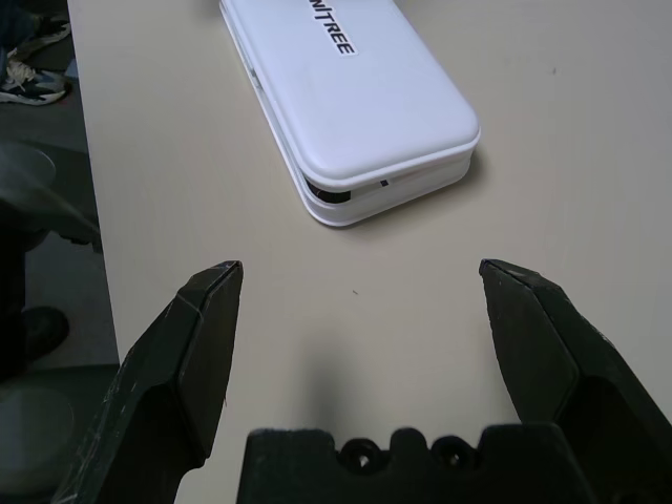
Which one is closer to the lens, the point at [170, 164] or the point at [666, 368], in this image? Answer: The point at [666, 368]
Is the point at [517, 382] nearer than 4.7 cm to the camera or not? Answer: No
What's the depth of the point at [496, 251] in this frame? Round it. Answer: Approximately 18 cm
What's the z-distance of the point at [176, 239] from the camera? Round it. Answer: Approximately 20 cm
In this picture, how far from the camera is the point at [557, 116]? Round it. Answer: Approximately 21 cm
